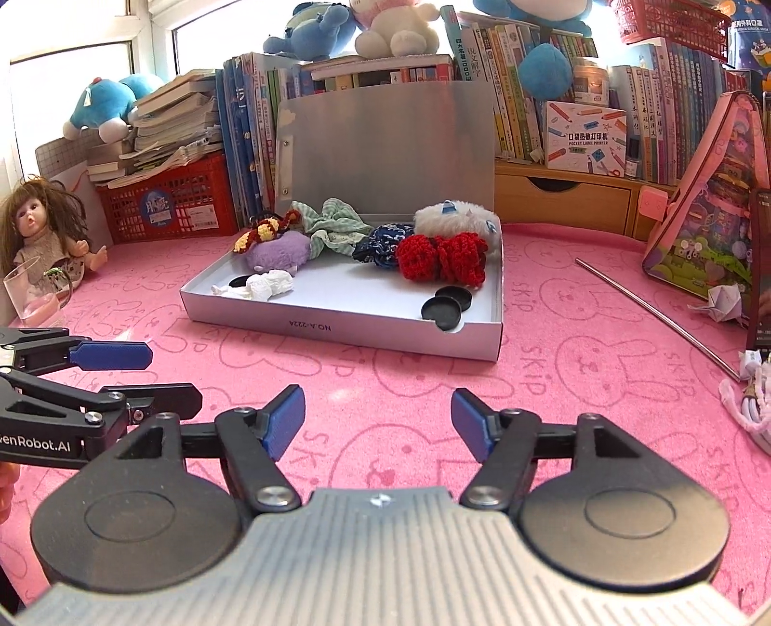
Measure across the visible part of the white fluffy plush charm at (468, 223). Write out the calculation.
Actual span ≈ 9.2 cm
Edge pixels: (416, 212), (500, 231)
Span in pixels = sqrt((500 - 416)^2 + (231 - 212)^2) = 86 px
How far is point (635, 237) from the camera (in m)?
0.41
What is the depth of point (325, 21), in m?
0.41
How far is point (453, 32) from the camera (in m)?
0.39
